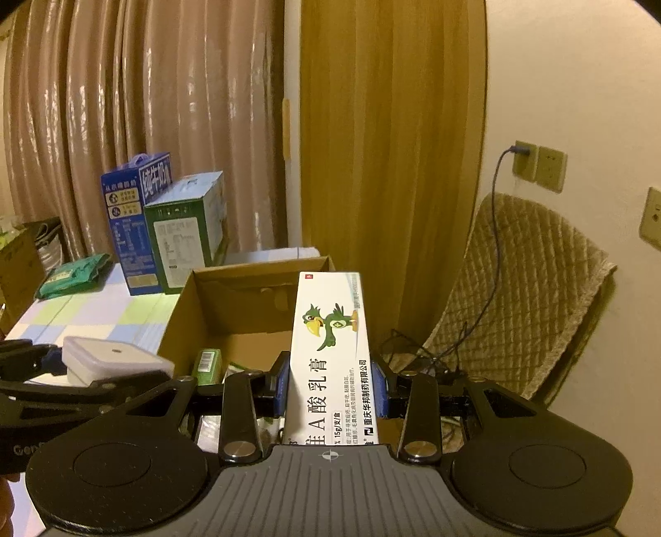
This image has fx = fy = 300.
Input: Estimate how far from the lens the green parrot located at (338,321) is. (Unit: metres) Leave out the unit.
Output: 0.141
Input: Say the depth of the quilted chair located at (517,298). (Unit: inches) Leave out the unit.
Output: 22.5
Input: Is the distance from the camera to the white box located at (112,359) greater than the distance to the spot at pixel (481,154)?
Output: No
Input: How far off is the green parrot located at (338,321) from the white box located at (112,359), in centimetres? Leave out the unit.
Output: 12.1
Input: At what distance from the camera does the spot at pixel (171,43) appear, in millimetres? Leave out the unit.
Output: 996
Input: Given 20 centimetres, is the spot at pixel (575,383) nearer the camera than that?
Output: No
